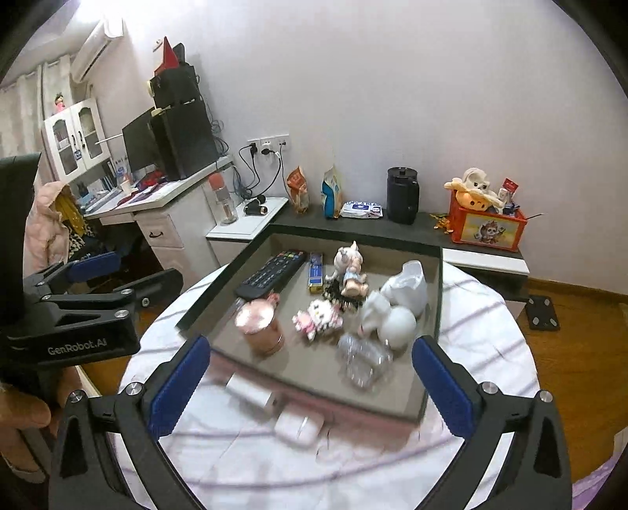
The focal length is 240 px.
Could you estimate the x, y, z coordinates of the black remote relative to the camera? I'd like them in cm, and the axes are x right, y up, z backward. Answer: -4.7, -0.6, -33.7
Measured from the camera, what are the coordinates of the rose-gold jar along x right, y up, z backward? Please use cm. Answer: -5.8, -5.7, -25.3
